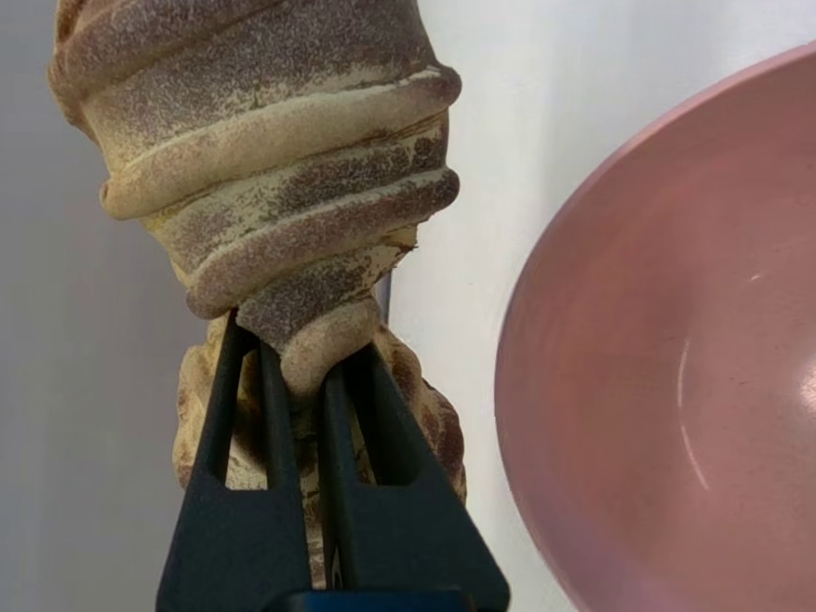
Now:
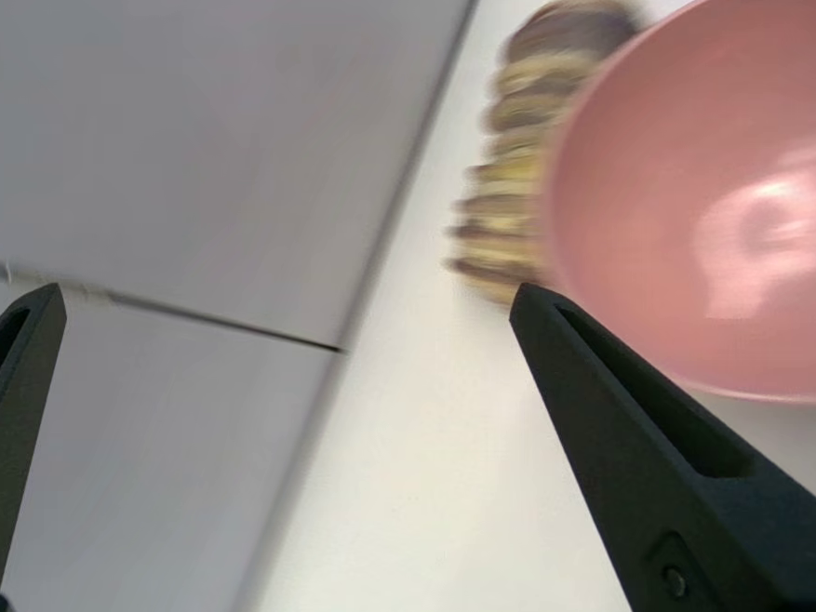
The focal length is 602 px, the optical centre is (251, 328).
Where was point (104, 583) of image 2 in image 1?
out of view
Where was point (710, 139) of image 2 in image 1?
[813, 239]
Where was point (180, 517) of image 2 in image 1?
out of view
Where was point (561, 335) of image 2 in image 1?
on the gripper
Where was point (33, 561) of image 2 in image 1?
out of view
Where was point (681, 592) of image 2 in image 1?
on the gripper
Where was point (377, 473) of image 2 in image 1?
out of view
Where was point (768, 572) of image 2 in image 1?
on the gripper
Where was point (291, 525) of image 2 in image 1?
out of view
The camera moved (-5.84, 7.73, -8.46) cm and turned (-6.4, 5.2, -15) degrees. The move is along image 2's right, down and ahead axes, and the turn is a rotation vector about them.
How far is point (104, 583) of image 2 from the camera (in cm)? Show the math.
Same point in image 1: out of view, so can't triangulate
Depth by eye ≈ 30.6 cm
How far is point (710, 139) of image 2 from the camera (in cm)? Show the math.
Same point in image 1: (813, 239)
Lens distortion: small
Corrected for the turn = (813, 239) rotated by (6.4, -5.2, 15) degrees = (735, 312)
Disparity in y = 312 - 139 = 173 px
Pixels from centre = 312 - 328 = -16 px
Depth = (focal length · move down - pixels from centre · move ahead) / disparity = (602 · 7.73 - (-16) · (-8.46)) / 173 = (4653.46 - 135.36) / 173 = 4518.1 / 173 = 26.1 cm
